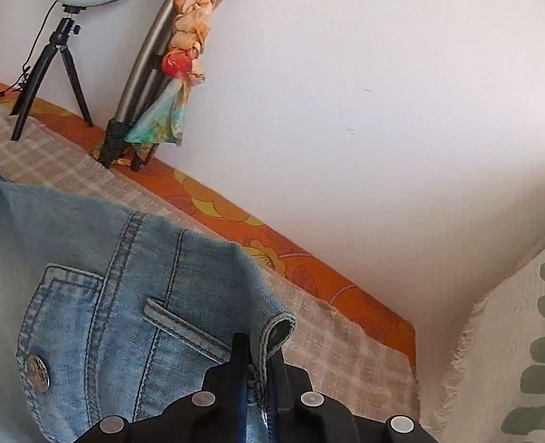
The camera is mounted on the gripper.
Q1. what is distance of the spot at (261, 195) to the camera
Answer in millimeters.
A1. 406

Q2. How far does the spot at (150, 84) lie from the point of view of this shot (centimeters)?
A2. 31.1

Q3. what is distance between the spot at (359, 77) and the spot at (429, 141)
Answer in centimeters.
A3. 10.7

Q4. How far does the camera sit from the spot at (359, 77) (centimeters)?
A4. 29.7

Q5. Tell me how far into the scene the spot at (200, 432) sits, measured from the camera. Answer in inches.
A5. 2.4

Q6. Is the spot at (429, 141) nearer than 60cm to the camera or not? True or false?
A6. true

